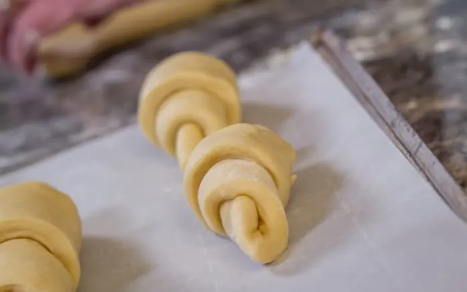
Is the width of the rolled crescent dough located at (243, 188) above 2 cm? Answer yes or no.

Yes.

